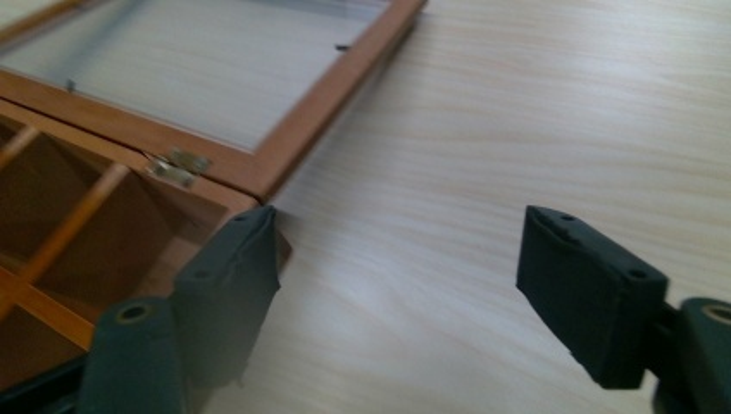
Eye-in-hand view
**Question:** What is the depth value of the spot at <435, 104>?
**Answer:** 21.9 centimetres

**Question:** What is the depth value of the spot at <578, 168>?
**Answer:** 18.8 centimetres

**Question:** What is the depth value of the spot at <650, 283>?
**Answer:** 6.2 centimetres

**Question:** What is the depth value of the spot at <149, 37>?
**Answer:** 29.2 centimetres

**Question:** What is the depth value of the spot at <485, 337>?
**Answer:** 15.7 centimetres

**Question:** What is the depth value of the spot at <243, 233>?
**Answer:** 8.5 centimetres

